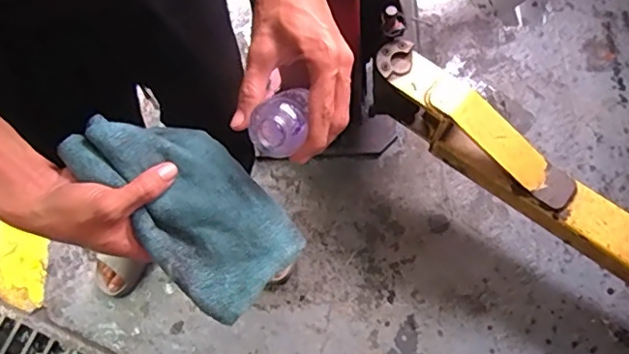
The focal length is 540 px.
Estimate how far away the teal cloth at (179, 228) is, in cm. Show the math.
Edge pixels: (95, 115), (262, 291)
Real size ≈ 20.8 cm
Apparent size = √((262 − 95)² + (291 − 115)²) = 243 px
Depth = focal length × real size ÷ apparent size = 540 × 20.8 ÷ 243 = 46.2 cm
